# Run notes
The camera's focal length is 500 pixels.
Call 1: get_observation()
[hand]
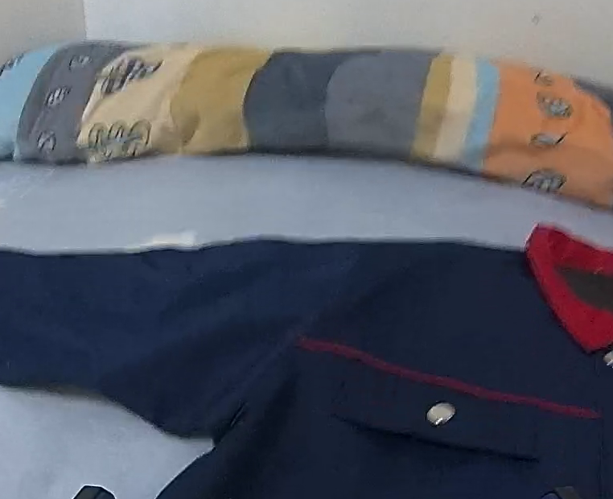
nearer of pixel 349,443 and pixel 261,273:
pixel 349,443
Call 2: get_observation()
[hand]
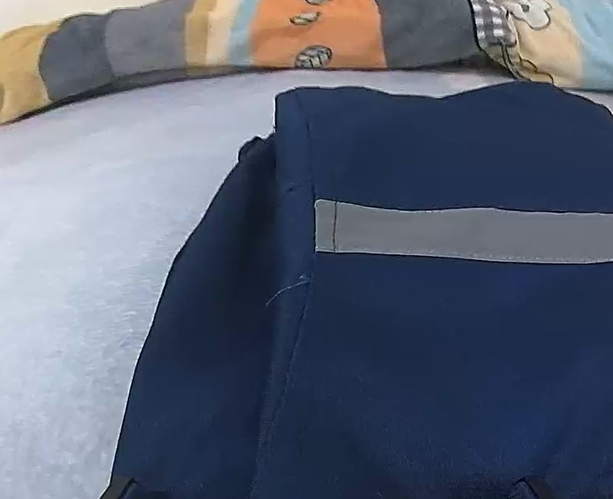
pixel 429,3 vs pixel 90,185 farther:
pixel 429,3
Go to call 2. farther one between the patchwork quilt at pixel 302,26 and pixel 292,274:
the patchwork quilt at pixel 302,26
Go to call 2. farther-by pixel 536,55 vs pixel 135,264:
340 mm
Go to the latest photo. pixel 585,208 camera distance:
172 mm
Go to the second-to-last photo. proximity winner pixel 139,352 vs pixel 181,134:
pixel 139,352
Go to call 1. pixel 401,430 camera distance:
261 mm
